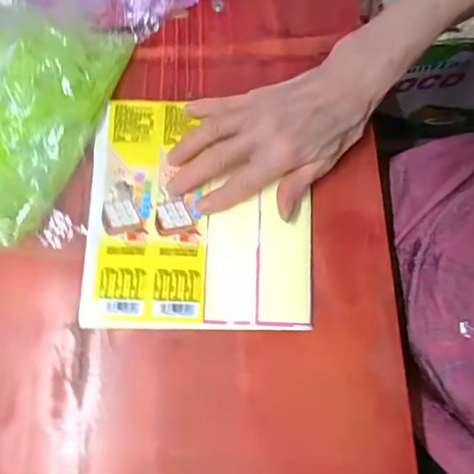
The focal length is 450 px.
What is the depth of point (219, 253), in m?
0.34
